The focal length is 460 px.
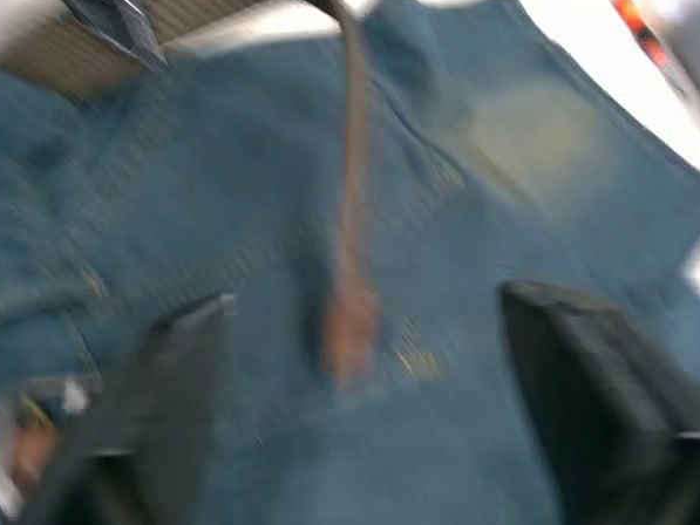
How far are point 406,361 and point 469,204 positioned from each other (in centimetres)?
12.1

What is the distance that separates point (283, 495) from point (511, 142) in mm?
289

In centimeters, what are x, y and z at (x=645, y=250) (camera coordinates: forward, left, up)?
(32.8, -21.1, 0.9)

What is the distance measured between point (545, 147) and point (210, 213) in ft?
0.861

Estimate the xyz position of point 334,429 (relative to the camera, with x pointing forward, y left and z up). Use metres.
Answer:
(0.212, 0.007, -0.076)

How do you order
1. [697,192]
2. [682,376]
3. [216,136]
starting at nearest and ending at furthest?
[682,376] → [216,136] → [697,192]

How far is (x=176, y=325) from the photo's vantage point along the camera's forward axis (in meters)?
0.081

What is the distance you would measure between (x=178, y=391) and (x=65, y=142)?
0.231 m

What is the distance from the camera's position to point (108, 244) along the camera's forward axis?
0.741ft

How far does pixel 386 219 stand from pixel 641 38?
432 mm

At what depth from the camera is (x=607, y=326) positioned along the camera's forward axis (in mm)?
71

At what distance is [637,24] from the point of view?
20.14 inches

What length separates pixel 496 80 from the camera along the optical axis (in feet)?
1.261

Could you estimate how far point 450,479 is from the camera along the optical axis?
21.2 centimetres

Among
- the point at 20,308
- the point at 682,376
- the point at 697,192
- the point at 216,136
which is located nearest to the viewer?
the point at 682,376

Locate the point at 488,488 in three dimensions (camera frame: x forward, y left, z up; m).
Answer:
(0.216, -0.065, -0.105)

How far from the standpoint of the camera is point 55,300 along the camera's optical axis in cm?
20.7

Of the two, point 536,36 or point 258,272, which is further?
point 536,36

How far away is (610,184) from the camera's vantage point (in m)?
0.360

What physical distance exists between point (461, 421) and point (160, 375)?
18.8 cm

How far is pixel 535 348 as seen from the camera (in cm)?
8.2

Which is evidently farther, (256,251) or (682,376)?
(256,251)

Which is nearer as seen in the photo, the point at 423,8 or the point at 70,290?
the point at 70,290
